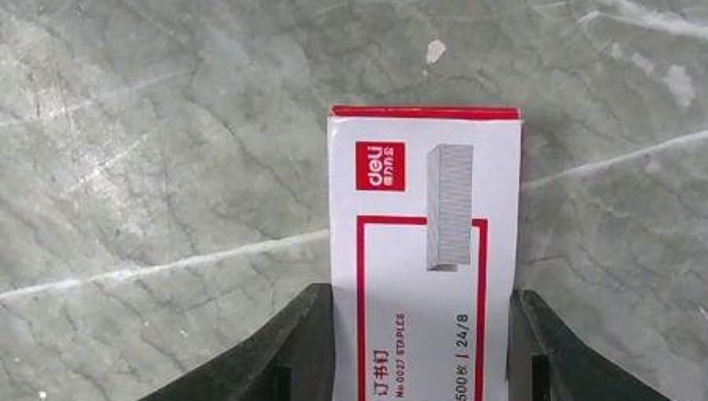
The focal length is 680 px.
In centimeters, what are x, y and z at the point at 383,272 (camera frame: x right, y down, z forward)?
(0.6, 1.5, 14.2)

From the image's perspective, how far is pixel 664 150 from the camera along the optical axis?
0.470 feet

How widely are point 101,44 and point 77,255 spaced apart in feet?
0.161

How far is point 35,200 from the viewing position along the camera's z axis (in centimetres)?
17.1

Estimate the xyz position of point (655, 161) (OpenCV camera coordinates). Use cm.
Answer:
(6.7, -0.9, 14.4)

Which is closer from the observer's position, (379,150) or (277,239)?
(379,150)

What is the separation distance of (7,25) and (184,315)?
0.077 metres

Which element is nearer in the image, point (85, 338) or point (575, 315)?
point (575, 315)

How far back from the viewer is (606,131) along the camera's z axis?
145 millimetres

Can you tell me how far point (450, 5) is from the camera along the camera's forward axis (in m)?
0.149

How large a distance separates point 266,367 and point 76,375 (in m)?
0.093

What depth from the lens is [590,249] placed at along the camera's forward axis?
148 millimetres

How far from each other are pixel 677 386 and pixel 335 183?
0.091m

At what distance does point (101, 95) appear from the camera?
0.165 meters

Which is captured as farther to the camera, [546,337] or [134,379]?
[134,379]

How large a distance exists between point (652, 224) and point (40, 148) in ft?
0.464

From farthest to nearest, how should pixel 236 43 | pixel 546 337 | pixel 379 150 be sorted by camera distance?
pixel 236 43 > pixel 379 150 > pixel 546 337

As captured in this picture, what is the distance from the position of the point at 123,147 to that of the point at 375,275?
6.7 centimetres

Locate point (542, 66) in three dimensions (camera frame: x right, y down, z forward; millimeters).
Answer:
(41, -29, 147)

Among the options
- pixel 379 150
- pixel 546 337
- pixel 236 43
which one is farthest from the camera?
pixel 236 43

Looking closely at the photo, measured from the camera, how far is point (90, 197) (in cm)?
16.8

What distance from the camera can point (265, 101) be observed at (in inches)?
6.24

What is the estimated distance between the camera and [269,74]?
6.21 inches
